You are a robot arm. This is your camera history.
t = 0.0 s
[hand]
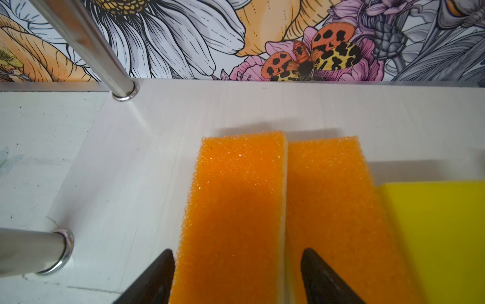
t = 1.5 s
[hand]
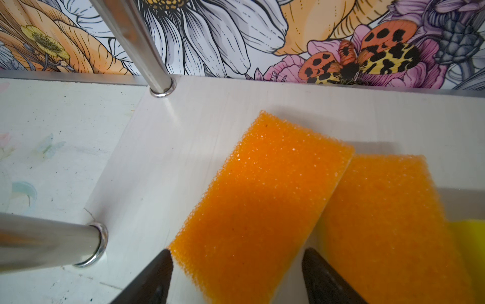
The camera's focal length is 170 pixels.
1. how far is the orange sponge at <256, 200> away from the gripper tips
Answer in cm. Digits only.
3.2
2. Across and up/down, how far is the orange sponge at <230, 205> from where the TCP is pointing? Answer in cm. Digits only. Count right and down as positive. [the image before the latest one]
[-0.6, -1.0]
